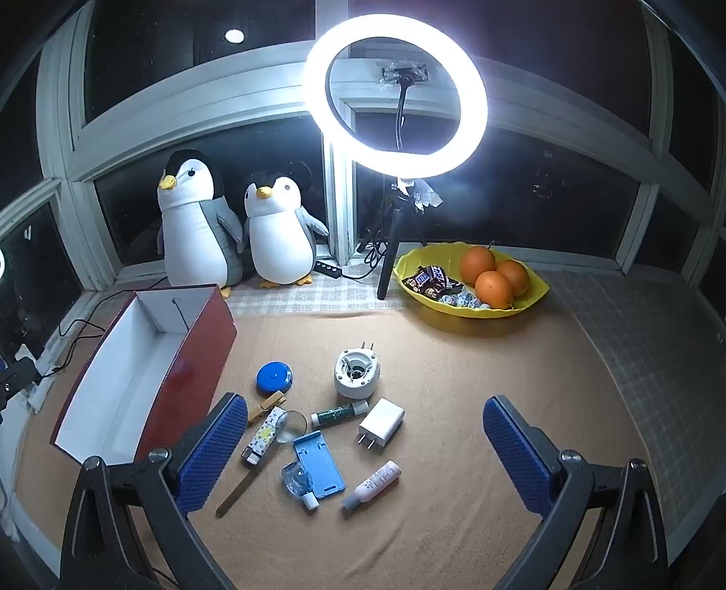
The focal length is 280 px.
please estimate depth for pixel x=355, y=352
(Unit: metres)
0.347 m
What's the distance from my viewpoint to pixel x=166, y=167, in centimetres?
37.2 cm
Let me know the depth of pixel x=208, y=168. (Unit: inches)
16.1 in
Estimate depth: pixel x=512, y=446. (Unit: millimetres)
80 mm
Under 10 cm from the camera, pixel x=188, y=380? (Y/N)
N
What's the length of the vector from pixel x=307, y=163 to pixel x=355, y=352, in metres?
0.393 m
